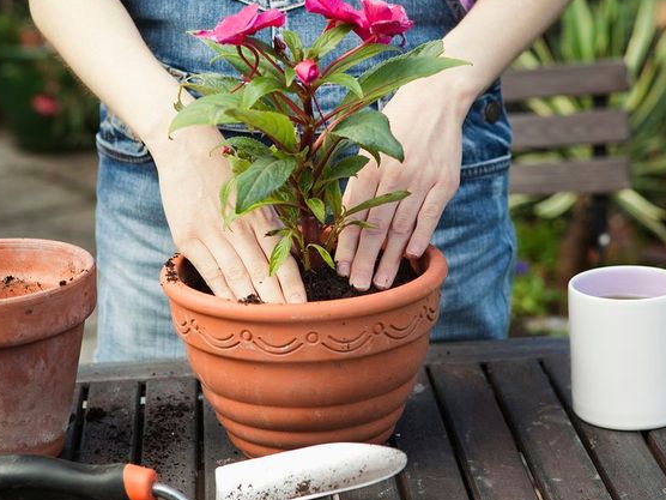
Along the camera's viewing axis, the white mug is 113.0 centimetres out.
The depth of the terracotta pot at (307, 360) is 106.2 centimetres.
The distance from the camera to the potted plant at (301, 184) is 108.4 centimetres.
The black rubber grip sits 106.6 centimetres from the camera.
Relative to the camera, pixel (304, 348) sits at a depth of 105.9 centimetres.
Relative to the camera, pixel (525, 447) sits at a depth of 113.3 centimetres.
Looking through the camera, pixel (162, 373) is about 126.5 centimetres away.
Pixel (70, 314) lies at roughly 110.6 centimetres from the camera.
